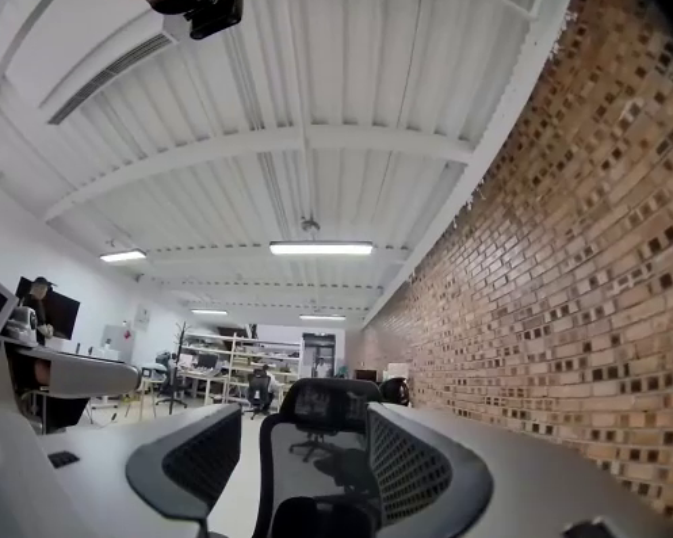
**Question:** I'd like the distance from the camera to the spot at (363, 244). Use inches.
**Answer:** It's 90.3 inches away.

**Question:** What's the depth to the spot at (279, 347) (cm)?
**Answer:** Looks like 480.5 centimetres.

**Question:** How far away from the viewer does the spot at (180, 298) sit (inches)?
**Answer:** Estimated at 192.7 inches.

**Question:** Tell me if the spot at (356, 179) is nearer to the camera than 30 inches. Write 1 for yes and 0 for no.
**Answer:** 0

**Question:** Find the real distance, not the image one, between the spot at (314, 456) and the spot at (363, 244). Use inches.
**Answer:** Roughly 79.8 inches in a straight line.

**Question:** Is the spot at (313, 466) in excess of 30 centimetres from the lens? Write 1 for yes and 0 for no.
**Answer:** 1

